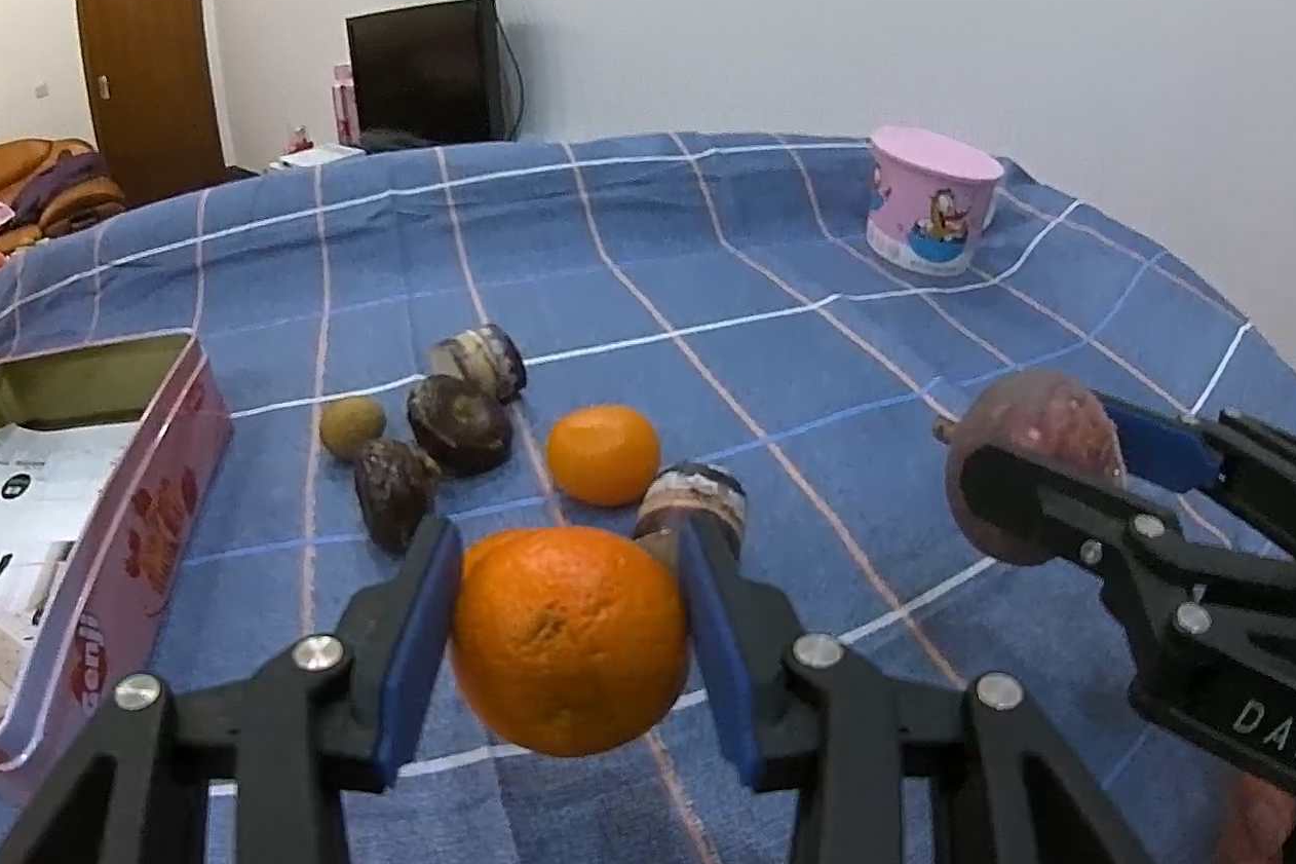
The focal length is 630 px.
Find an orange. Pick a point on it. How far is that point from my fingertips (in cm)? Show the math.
Where the fingertips would meet: pixel (567, 538), depth ≈ 13.1 cm
Orange: pixel (600, 449), depth ≈ 20.6 cm
Forward = object depth - fingertip depth = 20.6 - 13.1 = 7.5 cm
Right of the fingertips ≈ 1.1 cm
Down from the fingertips ≈ -1.0 cm
Straight-line distance = √(forward² + right² + down²) = √(7.5² + 1.1² + (-1.0)²) = 7.6 cm
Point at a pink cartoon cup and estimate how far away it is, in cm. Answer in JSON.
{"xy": [931, 184], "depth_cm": 35.2}
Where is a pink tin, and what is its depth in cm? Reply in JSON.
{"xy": [99, 630], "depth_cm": 13.4}
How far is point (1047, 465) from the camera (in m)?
0.10
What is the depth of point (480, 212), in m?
0.41
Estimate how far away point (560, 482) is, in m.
0.21
